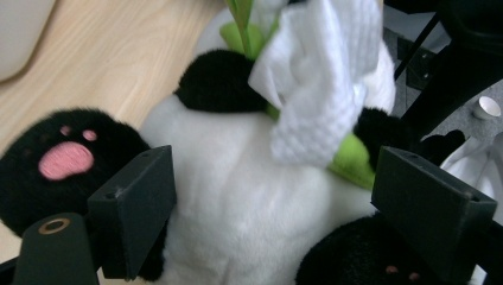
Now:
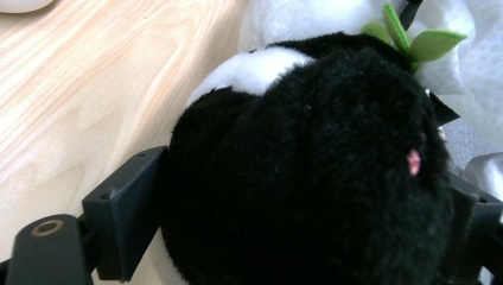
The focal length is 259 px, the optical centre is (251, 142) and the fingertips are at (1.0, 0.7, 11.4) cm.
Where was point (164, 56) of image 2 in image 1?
[124, 92]
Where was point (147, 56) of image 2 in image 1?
[110, 94]
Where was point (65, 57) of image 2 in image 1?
[38, 110]
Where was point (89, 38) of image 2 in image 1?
[58, 90]
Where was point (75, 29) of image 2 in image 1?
[45, 85]
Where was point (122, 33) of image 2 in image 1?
[87, 80]
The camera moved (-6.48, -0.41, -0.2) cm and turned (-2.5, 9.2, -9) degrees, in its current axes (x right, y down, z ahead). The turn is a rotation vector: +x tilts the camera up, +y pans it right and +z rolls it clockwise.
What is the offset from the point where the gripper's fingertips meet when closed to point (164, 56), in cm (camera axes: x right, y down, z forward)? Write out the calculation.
Match in image 1: (124, 92)
Lens distortion: small
Without the rotation = (124, 92) rotated by (2.5, -9.2, 9) degrees = (78, 50)
Disparity in x = 78 - 164 = -86 px
Pixels from centre = 78 - 251 = -173 px
Depth = (focal length * move right - pixels from centre * move ahead) / disparity = (259 * (-6.48) - (-173) * (-0.2)) / (-86) = (-1678.32 - 34.6) / (-86) = -1712.92 / (-86) = 19.9 cm
Right of the camera = (x - centre x) * depth / focal length = (164 - 251) * 19.9 / 259 = -6.7 cm
Down from the camera = (y - centre y) * depth / focal length = (56 - 142) * 19.9 / 259 = -6.6 cm
From the fingertips = (right, down, depth) - fingertips = (-6.7, -6.6, 19.9) - (1.0, 0.7, 11.4) = (-7.7, -7.3, 8.5) cm
Is that point where the fingertips would close? no
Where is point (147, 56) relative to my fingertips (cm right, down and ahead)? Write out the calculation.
Match in image 1: (110, 94)
Lens distortion: small
Without the rotation = (110, 94) rotated by (2.5, -9.2, 9) degrees = (60, 49)
Disparity in x = 60 - 147 = -87 px
Pixels from centre = 60 - 251 = -191 px
Depth = (focal length * move right - pixels from centre * move ahead) / disparity = (259 * (-6.48) - (-191) * (-0.2)) / (-87) = (-1678.32 - 38.2) / (-87) = -1716.52 / (-87) = 19.7 cm
Right of the camera = (x - centre x) * depth / focal length = (147 - 251) * 19.7 / 259 = -7.9 cm
Down from the camera = (y - centre y) * depth / focal length = (56 - 142) * 19.7 / 259 = -6.5 cm
From the fingertips = (right, down, depth) - fingertips = (-7.9, -6.5, 19.7) - (1.0, 0.7, 11.4) = (-8.9, -7.2, 8.3) cm
Is that point where the fingertips would close? no
